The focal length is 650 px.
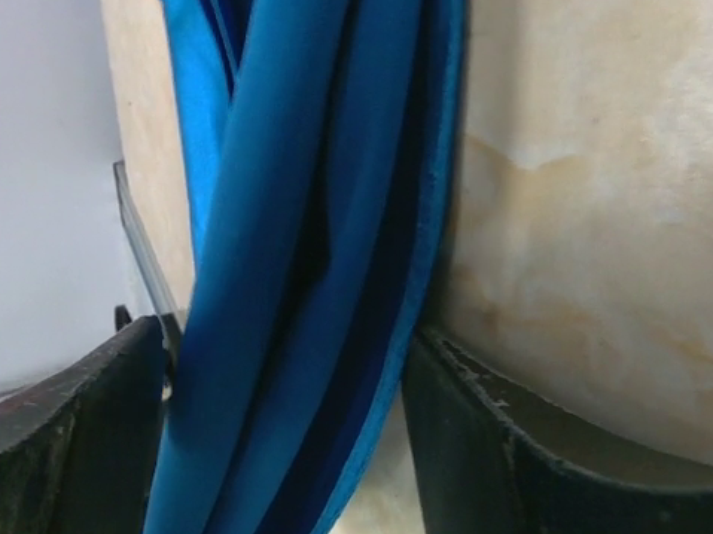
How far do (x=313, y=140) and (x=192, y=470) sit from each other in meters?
0.075

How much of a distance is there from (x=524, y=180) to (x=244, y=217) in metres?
0.049

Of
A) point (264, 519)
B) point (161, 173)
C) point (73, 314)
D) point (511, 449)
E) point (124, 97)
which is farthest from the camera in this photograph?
point (73, 314)

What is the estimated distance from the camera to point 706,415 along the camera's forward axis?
0.087 meters

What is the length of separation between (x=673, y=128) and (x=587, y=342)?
3.7 centimetres

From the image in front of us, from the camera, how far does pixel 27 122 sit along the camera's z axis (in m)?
0.570

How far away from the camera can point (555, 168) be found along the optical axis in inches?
3.91

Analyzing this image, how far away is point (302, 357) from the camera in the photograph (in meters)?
0.129

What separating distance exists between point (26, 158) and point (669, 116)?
628mm

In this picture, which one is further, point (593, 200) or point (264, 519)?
point (264, 519)

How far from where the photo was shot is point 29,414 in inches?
3.33

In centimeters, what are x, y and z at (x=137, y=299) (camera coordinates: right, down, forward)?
(-24.8, 3.7, 71.0)

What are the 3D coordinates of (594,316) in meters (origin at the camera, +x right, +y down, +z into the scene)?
(0.036, 0.007, 0.101)

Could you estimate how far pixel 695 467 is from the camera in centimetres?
7.3

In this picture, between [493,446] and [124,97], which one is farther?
[124,97]

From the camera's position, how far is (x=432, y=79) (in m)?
0.111

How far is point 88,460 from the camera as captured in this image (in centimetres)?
8.7

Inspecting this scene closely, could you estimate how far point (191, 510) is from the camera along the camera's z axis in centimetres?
14.0

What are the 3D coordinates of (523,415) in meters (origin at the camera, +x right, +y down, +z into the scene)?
(0.023, 0.020, 0.091)

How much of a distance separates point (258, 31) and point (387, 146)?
0.097ft

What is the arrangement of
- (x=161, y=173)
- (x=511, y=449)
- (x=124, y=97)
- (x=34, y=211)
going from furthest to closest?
1. (x=34, y=211)
2. (x=124, y=97)
3. (x=161, y=173)
4. (x=511, y=449)

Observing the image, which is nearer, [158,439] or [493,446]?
[493,446]
